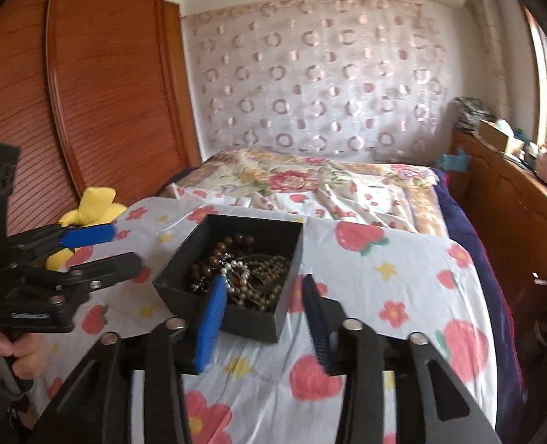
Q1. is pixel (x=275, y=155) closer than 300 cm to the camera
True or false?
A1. true

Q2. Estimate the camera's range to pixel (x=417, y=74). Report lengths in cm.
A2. 126.9

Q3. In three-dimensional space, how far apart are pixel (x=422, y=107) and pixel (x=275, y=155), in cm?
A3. 135.0

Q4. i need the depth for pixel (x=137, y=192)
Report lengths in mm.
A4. 972

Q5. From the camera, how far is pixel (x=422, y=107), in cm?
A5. 141.9

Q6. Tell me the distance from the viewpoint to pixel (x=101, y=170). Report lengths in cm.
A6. 73.9

